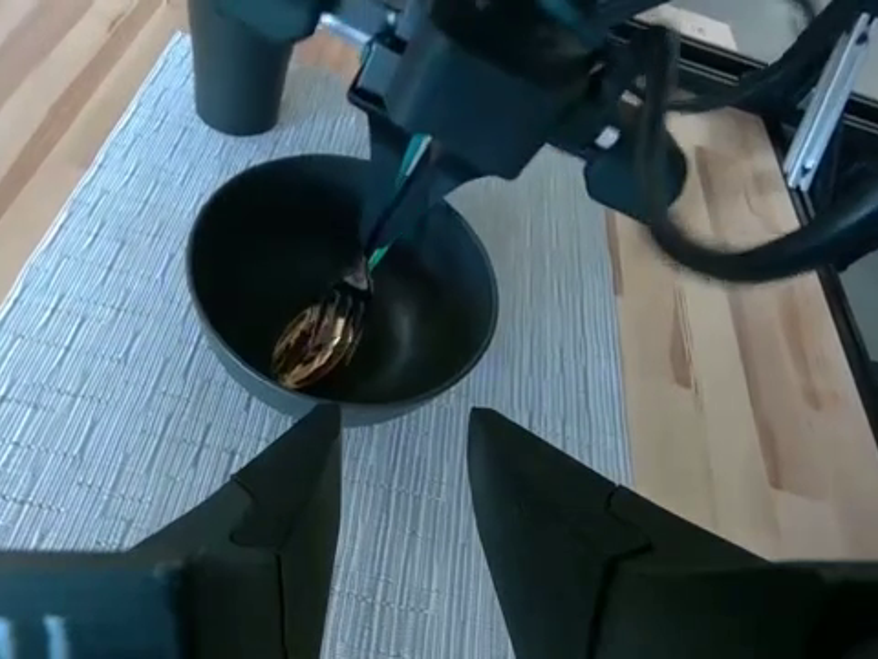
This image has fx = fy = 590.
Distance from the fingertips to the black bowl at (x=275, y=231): 9.7 inches.
